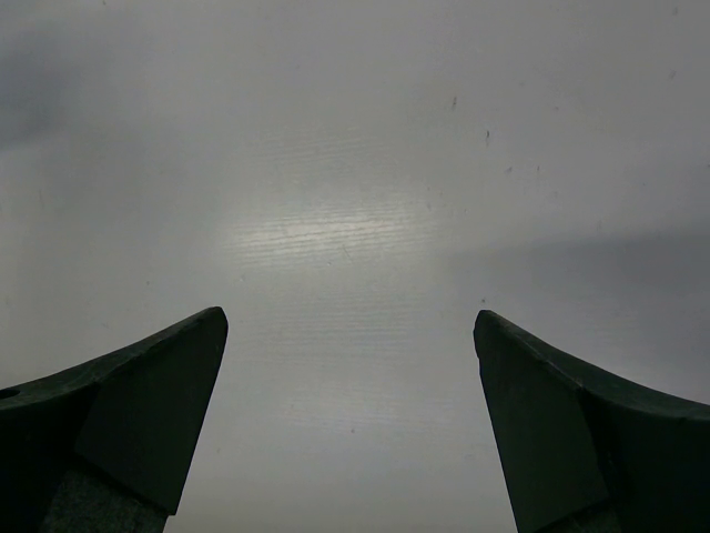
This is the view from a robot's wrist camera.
Which is farther out, pixel [29, 434] or pixel [617, 220]? pixel [617, 220]
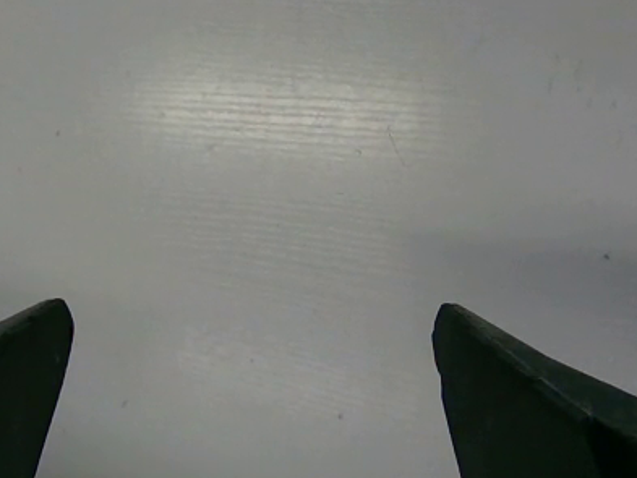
Which is farther out, pixel [410, 76] or pixel [20, 472]? pixel [410, 76]
